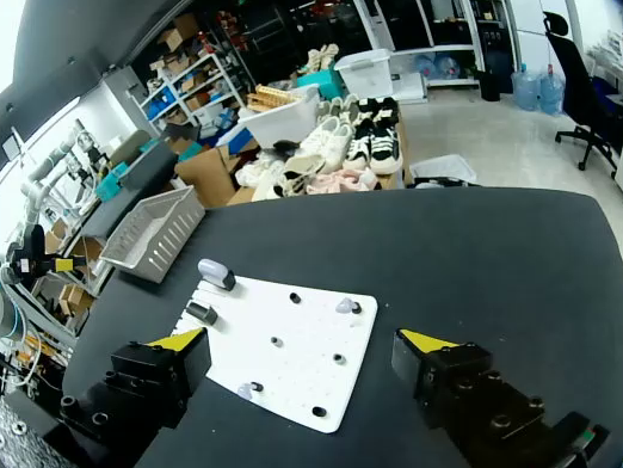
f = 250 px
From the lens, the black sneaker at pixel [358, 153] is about 0.844 m away.
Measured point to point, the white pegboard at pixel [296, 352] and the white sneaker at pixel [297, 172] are 0.659 m apart.
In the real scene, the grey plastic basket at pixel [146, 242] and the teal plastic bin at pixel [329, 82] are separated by 1.210 m, point to point.
